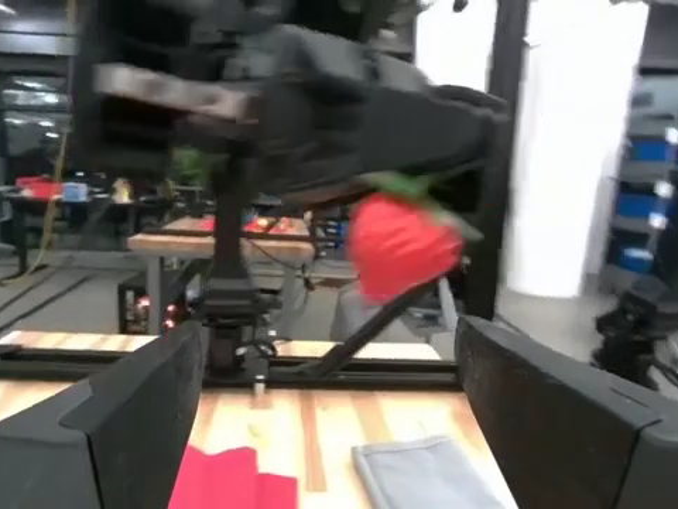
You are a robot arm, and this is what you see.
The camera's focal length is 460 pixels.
Operator: Is the red strawberry at (x=401, y=246) on the left or right of the gripper as seen in the photo?
Robot: right
Operator: wrist camera vertical offset from the gripper's centerline to the red strawberry at (x=401, y=246)
[metres]
Robot: up 0.013 metres
Operator: Project the fingertip-to-red strawberry at (x=401, y=246) vector onto the approach axis: how long is it in metres?
Robot: 0.030 metres
